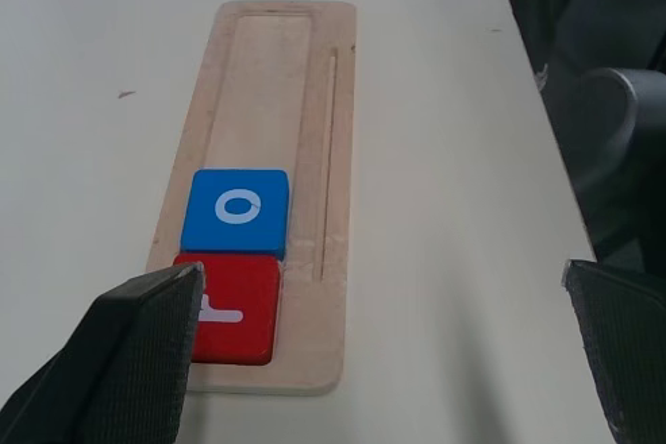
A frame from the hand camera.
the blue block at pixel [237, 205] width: 3.0 cm
